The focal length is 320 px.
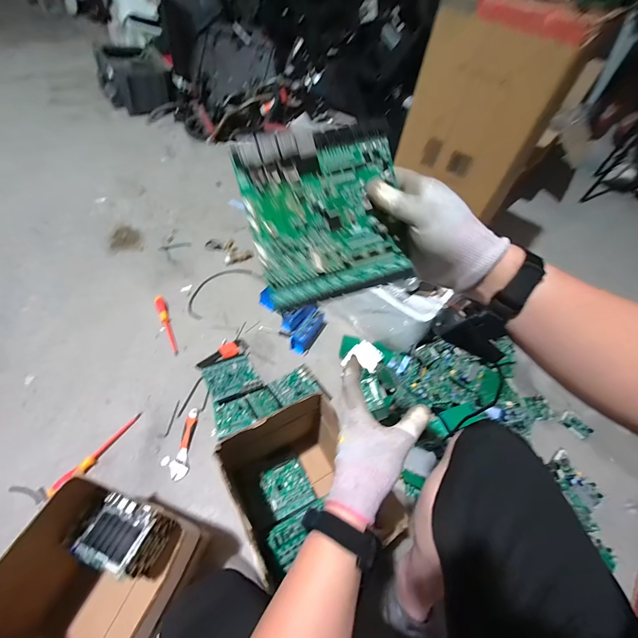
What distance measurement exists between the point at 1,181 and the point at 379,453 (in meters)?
2.164

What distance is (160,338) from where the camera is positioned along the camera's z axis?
1.111 m

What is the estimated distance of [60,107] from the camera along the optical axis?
74.30 inches

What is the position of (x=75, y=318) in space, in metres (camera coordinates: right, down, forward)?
(-0.898, -0.003, 1.180)

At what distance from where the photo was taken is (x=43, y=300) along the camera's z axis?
3.912ft

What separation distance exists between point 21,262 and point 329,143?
1542mm

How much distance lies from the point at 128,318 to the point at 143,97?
1.536 meters

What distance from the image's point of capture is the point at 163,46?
82.27 inches

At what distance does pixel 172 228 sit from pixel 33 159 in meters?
0.909

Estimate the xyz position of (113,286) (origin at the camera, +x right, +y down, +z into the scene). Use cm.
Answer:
(-82.9, -13.0, 129.1)

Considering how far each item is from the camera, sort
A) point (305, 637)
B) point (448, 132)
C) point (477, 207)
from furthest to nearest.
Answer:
point (477, 207)
point (448, 132)
point (305, 637)

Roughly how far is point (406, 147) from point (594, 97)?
158.2cm

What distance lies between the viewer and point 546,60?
0.733m

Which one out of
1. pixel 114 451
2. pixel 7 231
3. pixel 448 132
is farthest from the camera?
pixel 7 231

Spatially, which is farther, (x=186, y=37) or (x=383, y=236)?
(x=186, y=37)

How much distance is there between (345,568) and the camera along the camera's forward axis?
0.950ft

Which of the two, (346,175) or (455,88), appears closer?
(346,175)

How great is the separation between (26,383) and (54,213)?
2.801 feet

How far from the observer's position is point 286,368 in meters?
1.113

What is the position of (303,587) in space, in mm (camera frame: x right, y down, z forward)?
(-13, 232, 277)

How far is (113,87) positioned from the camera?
1.954 metres

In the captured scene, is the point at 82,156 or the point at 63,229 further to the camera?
the point at 82,156

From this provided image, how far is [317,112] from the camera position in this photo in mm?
1717
